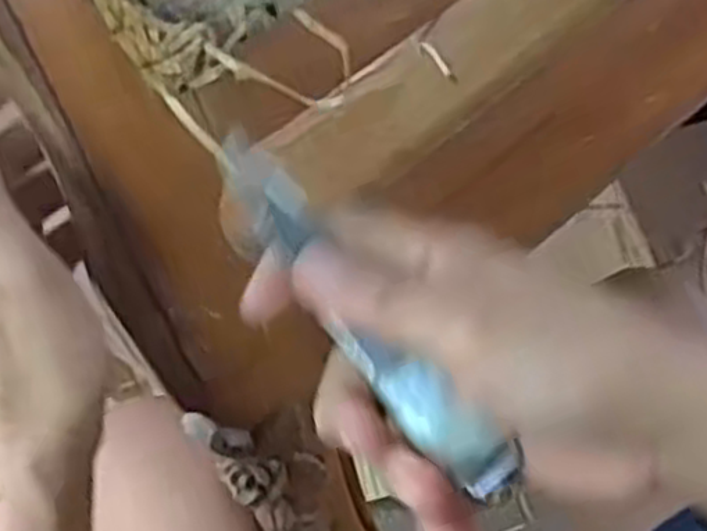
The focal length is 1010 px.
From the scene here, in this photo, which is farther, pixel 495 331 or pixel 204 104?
pixel 204 104

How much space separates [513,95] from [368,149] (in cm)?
6.7

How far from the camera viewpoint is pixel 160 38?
33.4 cm

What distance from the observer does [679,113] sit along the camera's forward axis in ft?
1.76

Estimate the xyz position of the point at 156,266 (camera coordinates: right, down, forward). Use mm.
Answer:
(-73, 0, 369)

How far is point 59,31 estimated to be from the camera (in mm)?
317

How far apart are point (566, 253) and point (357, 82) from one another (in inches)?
24.88

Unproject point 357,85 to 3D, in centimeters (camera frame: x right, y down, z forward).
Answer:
(0.2, -8.6, 48.3)

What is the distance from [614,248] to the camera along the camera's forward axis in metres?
1.06

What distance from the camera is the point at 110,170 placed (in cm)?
34.5

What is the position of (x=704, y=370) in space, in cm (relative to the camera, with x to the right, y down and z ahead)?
(9.6, 2.9, 27.8)

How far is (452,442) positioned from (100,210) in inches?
5.67

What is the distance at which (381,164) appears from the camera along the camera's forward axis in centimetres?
43.1

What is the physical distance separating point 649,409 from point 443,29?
274 mm

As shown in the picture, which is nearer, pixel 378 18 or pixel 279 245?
pixel 279 245

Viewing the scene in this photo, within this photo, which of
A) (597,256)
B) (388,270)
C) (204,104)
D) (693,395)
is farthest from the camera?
(597,256)

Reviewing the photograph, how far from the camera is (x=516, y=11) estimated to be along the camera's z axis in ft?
1.60

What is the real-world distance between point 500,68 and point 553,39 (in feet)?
0.09

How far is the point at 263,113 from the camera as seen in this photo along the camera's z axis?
0.36 metres

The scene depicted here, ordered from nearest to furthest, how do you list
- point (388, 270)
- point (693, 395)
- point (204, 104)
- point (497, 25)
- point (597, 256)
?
point (693, 395)
point (388, 270)
point (204, 104)
point (497, 25)
point (597, 256)

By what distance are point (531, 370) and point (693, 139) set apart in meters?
0.86

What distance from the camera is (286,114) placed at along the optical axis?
1.202 feet

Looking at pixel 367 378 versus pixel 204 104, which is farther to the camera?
pixel 204 104
